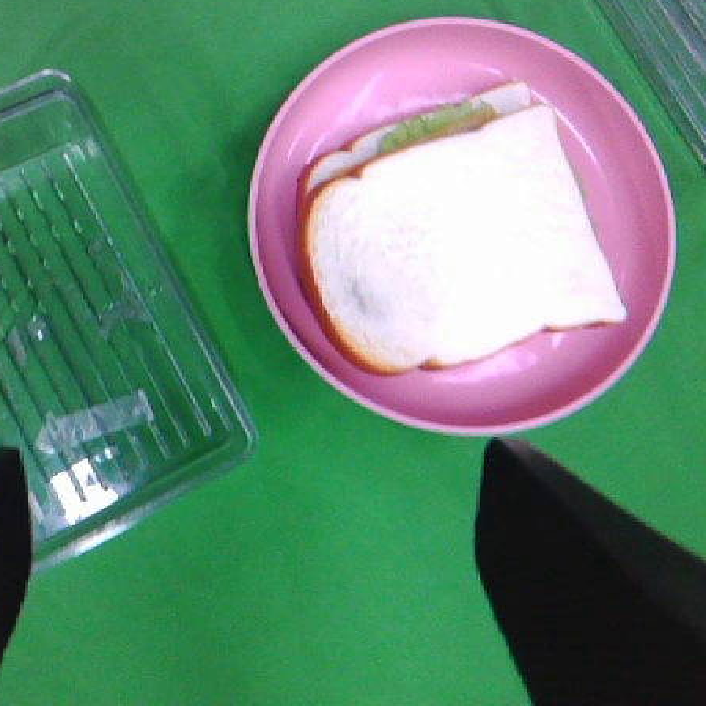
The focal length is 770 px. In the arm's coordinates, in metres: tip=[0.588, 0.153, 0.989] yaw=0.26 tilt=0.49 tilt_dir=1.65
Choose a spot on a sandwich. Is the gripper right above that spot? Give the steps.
Sandwich: pixel (459, 242)
Going straight down, the gripper lands at: (190, 421)
Gap right in the image ≈ 0.120 m
Gap up in the image ≈ 0.084 m
Image right, in the arm's axes = (cos(yaw), sin(yaw)) = (cos(0.26), sin(0.26)) = (0.966, 0.257)
Image up, in the arm's axes = (-sin(yaw), cos(yaw)) = (-0.257, 0.966)
Move = gap right × image right + gap up × image up = 0.120 × (0.966, 0.257) + 0.084 × (-0.257, 0.966) = (0.094, 0.112) m
Goal = tip + move = (0.588, 0.153) + (0.094, 0.112) = (0.682, 0.265) m
Length of the move = √(0.094² + 0.112²) = 0.146 m
Lined up (within 0.02 m)? 0.146 ≥ 0.02, so no
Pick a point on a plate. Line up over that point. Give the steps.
Plate: pixel (268, 252)
Going straight down, the gripper lands at: (190, 421)
Gap right in the image ≈ 0.035 m
Gap up in the image ≈ 0.082 m
Image right, in the arm's axes = (cos(yaw), sin(yaw)) = (cos(0.26), sin(0.26)) = (0.966, 0.257)
Image up, in the arm's axes = (-sin(yaw), cos(yaw)) = (-0.257, 0.966)
Move = gap right × image right + gap up × image up = 0.035 × (0.966, 0.257) + 0.082 × (-0.257, 0.966) = (0.013, 0.088) m
Goal = tip + move = (0.588, 0.153) + (0.013, 0.088) = (0.601, 0.241) m
Length of the move = √(0.013² + 0.088²) = 0.089 m
Lined up to begin with (within 0.02 m)? 0.089 ≥ 0.02, so no
